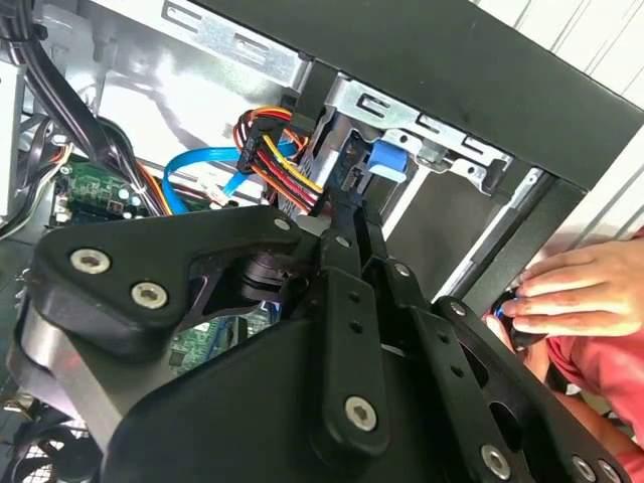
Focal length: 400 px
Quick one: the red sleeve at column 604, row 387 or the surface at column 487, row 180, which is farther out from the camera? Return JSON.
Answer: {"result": "red sleeve at column 604, row 387"}
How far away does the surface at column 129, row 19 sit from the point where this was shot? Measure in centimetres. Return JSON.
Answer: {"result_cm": 26}
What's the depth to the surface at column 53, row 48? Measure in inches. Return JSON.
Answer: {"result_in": 8}
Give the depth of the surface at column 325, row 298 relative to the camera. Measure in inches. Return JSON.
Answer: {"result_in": 3}
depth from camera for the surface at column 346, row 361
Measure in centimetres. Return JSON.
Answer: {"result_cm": 7}
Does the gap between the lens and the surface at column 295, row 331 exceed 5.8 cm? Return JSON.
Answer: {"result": true}
